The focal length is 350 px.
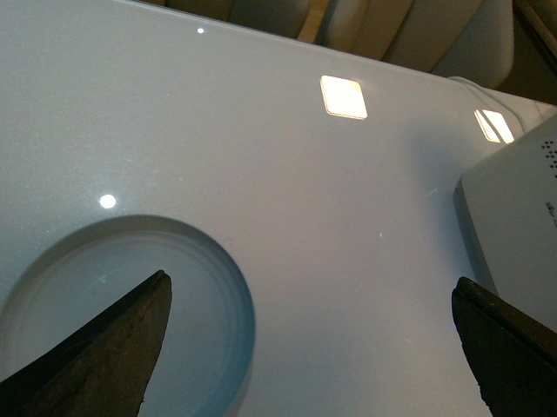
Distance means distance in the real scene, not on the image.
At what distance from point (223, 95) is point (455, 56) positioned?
2.168ft

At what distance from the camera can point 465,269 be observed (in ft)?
1.54

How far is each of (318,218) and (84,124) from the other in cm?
28.6

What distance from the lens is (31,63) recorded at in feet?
1.29

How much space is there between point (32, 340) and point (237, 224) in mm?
203

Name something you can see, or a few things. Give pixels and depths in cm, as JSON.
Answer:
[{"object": "plate", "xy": [86, 277], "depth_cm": 30.1}]

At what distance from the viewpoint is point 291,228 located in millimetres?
405

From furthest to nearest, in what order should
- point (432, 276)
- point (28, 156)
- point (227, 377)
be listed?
1. point (432, 276)
2. point (28, 156)
3. point (227, 377)

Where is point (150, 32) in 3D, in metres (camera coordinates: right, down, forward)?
(-0.177, -0.252, 0.480)

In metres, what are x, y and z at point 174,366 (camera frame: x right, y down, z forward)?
(-0.088, 0.129, 0.292)

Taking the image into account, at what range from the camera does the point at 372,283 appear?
0.41 metres

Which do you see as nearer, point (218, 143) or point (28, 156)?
point (28, 156)

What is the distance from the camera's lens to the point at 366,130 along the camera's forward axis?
0.54 m

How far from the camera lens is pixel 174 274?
1.069ft

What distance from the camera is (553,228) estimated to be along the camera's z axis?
15.13 inches

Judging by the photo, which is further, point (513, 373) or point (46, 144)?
point (46, 144)

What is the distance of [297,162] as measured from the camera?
459 mm

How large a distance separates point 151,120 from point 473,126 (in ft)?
1.88
